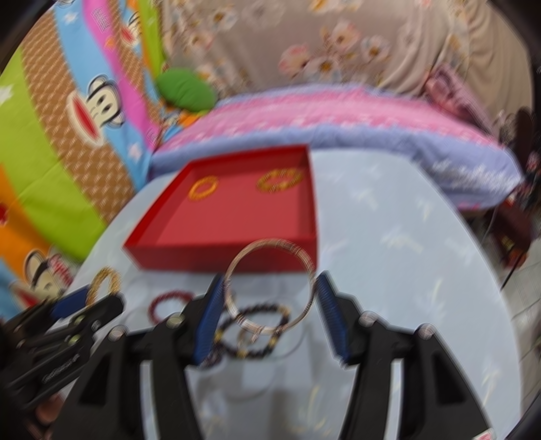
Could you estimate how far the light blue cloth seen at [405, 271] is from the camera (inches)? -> Roughly 7.4 inches.
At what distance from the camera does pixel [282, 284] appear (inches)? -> I'd estimate 8.2 inches.
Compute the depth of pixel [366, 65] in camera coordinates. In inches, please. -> Estimated at 32.2 inches.
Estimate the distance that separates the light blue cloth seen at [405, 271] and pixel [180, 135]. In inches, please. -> Roughly 30.2 inches.
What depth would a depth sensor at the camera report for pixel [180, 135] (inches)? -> 25.9 inches or so.
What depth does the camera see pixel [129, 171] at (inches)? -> Approximately 17.5 inches.
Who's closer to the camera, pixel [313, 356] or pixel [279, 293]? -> Pixel [313, 356] is nearer.
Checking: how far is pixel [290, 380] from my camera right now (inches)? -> 5.4 inches from the camera.
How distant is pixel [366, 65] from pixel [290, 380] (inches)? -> Roughly 52.8 inches in a straight line.
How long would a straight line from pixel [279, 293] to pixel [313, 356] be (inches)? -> Just about 2.9 inches.
